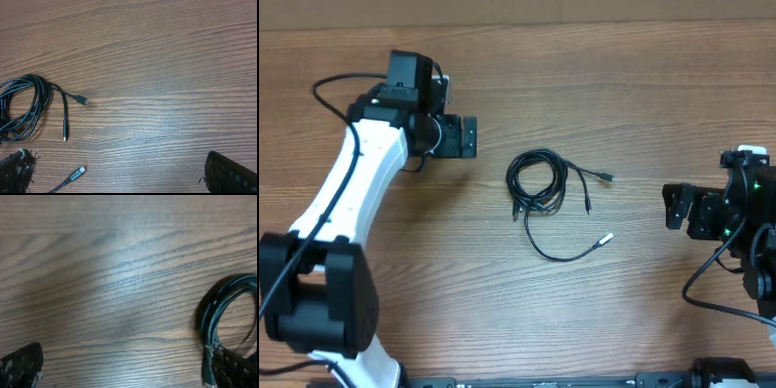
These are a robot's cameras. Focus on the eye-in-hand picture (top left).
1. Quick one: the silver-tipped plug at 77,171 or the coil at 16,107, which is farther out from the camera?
the coil
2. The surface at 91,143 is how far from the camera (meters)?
0.297 meters
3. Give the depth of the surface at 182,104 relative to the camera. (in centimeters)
29.3 centimeters
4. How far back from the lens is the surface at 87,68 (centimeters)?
34.7 centimeters
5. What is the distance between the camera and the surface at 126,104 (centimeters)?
30.9 centimeters
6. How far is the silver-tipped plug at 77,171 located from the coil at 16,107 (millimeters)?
188 millimeters
